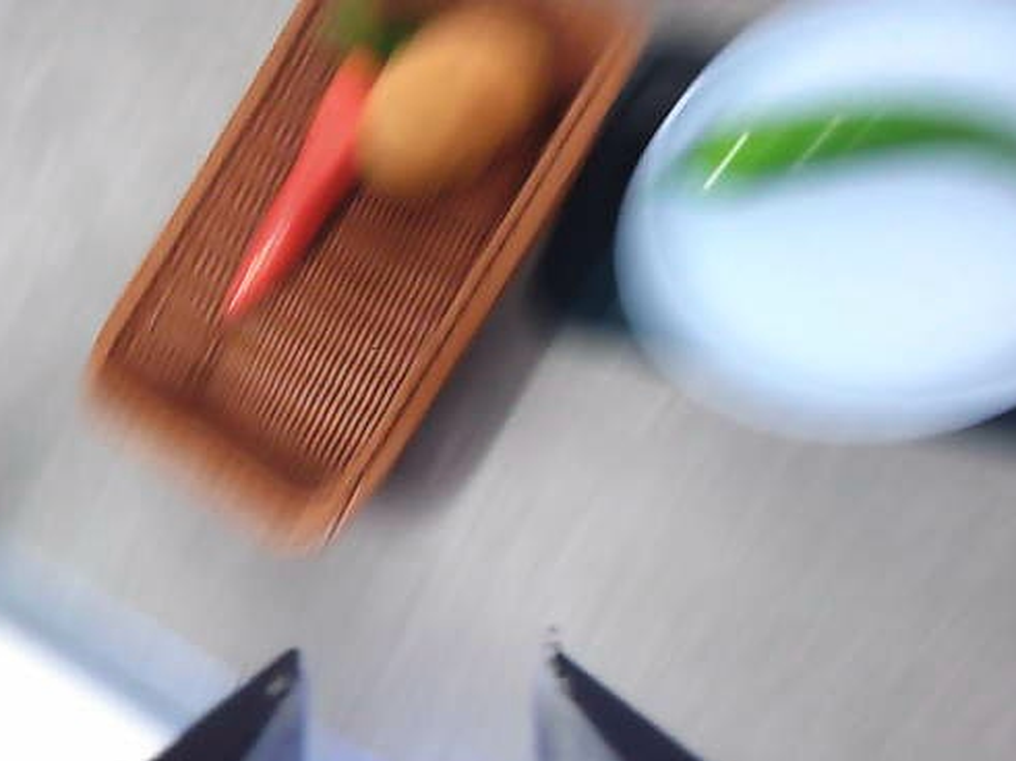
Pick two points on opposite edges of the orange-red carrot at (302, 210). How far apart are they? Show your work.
Real size ≈ 13.3 cm
Endpoints: (257, 300), (378, 62)
Size in pixels = √((378 - 257)² + (300 - 62)²) = 267 px
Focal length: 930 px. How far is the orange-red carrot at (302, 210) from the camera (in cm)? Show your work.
Distance from the camera = focal length · real size / size in pixels = 930 · 13.3 / 267 = 46.3 cm
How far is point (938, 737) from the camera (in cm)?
33.7
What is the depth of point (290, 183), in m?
0.485
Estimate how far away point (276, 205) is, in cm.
48.7
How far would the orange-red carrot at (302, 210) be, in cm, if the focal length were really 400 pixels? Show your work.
Distance from the camera = focal length · real size / size in pixels = 400 · 13.3 / 267 = 19.9 cm
